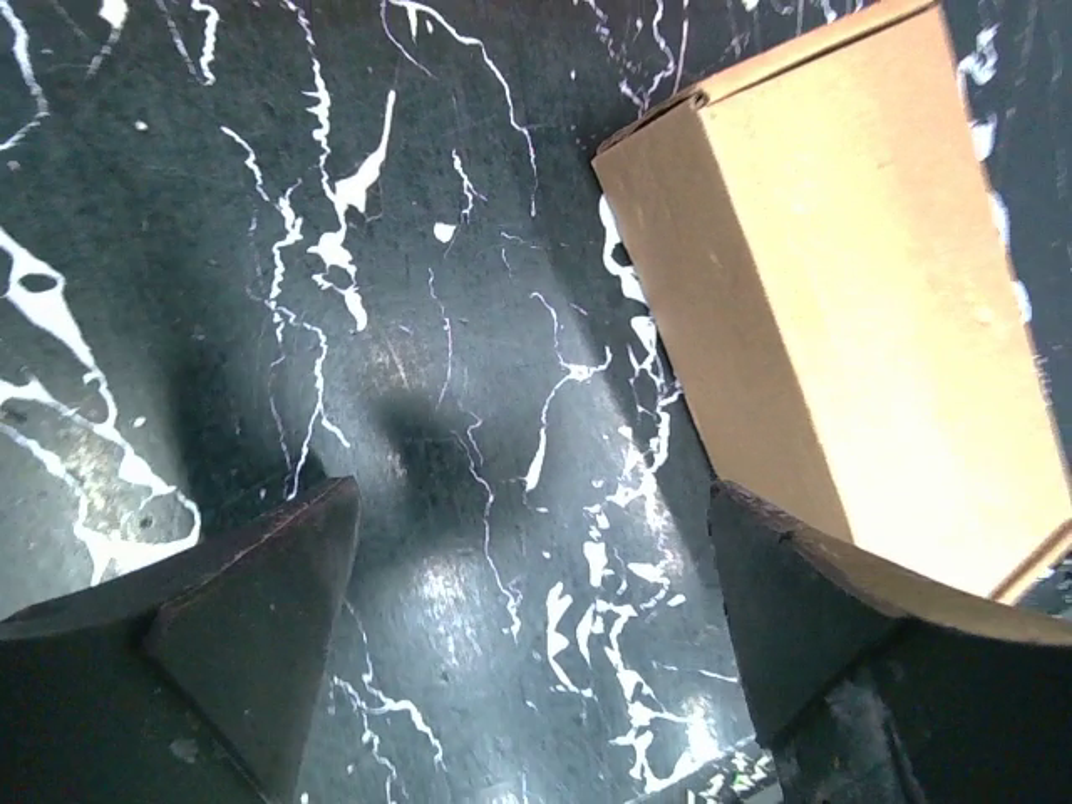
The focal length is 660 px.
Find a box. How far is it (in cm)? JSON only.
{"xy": [801, 205], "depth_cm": 16.7}
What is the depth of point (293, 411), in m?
0.171
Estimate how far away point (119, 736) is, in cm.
6.7
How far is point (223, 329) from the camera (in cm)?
16.3
